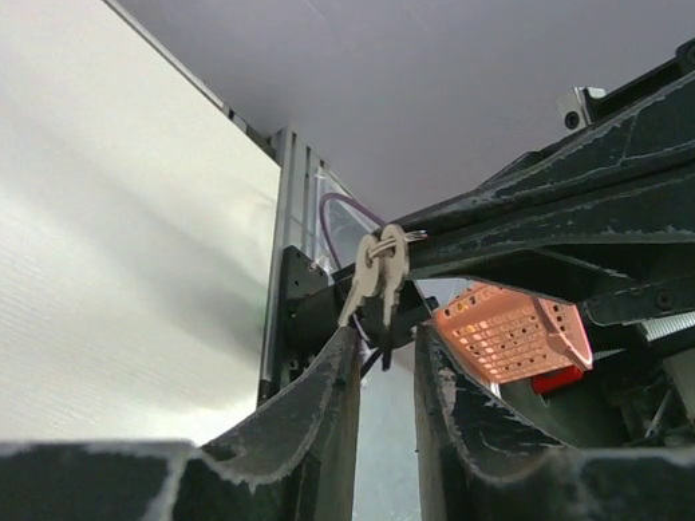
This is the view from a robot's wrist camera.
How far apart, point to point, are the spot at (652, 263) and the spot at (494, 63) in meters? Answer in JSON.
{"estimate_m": 0.623}
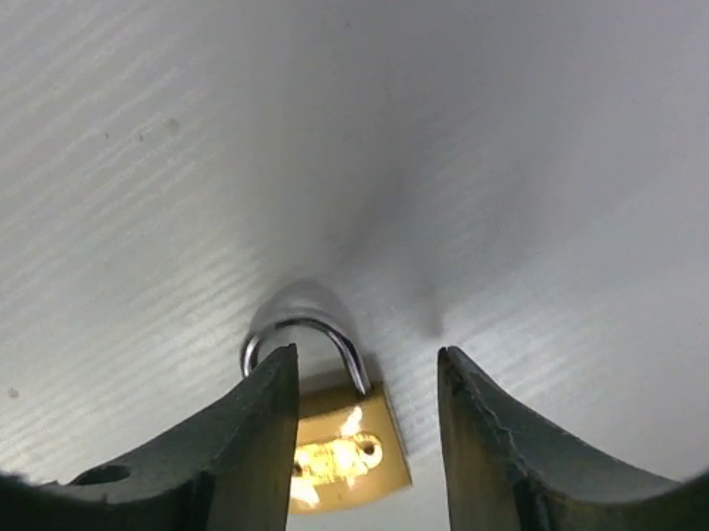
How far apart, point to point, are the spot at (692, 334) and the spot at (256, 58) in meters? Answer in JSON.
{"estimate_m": 0.127}
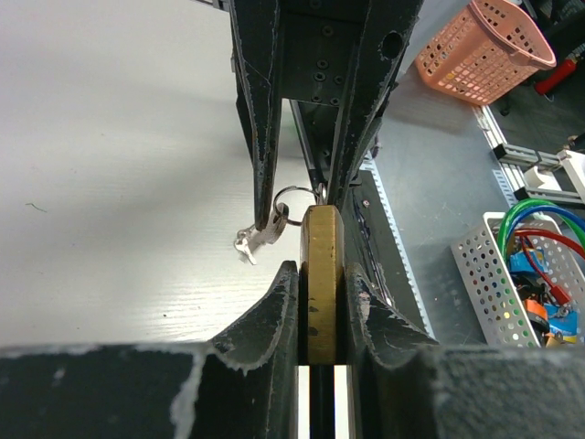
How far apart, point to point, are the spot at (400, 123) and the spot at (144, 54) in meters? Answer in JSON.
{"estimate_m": 0.439}
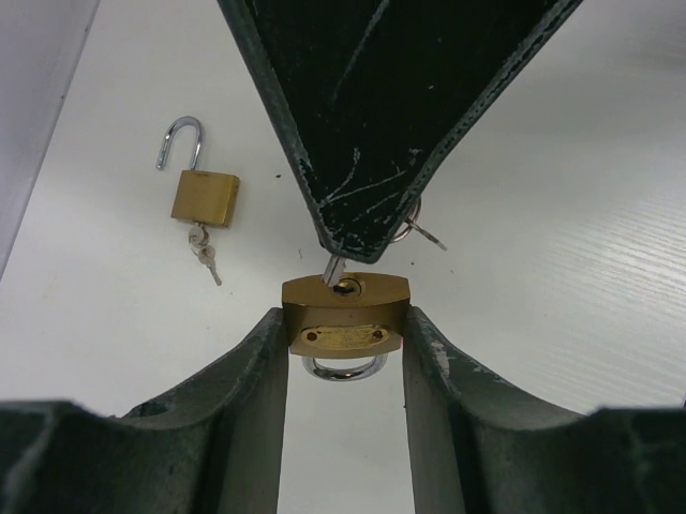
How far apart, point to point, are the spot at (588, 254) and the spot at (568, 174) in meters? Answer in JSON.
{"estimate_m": 0.062}
